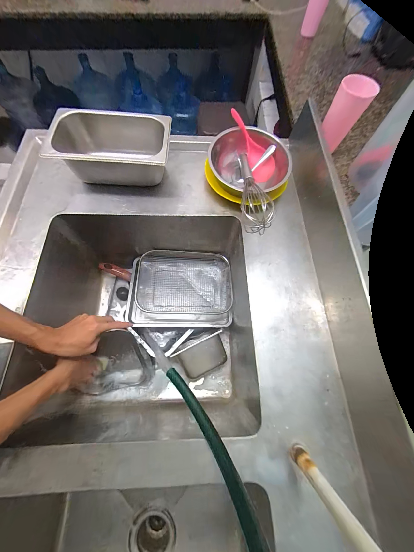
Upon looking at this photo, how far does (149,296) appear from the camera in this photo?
675 millimetres

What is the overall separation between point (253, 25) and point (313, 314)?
143.9 centimetres

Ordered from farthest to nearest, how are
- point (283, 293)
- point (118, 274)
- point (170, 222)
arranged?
point (118, 274) → point (170, 222) → point (283, 293)

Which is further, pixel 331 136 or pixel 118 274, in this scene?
pixel 118 274

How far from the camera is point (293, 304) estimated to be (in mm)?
440

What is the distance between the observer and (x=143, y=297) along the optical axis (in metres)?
0.668

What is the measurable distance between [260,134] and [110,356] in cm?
73.6

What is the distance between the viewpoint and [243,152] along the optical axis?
569 mm

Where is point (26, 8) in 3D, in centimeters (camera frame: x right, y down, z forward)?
(-75.5, -111.5, 86.1)

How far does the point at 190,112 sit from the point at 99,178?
1173 millimetres

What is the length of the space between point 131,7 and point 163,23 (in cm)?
17.1

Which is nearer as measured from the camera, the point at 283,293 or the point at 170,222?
the point at 283,293

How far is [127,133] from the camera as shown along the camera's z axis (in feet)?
1.844

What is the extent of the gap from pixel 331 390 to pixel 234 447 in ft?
0.668

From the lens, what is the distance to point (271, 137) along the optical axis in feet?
1.765

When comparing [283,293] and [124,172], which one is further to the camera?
[124,172]

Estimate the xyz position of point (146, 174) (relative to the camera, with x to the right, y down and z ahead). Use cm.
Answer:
(-15.3, -25.5, 52.0)

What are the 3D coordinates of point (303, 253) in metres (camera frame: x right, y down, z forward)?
(0.233, -0.055, 0.497)

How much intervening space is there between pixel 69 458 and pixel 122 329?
0.230 metres

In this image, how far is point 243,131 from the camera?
0.534m

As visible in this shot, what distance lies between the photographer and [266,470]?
335 mm

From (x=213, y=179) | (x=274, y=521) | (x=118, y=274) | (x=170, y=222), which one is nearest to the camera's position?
(x=274, y=521)

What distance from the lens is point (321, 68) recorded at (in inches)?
29.61
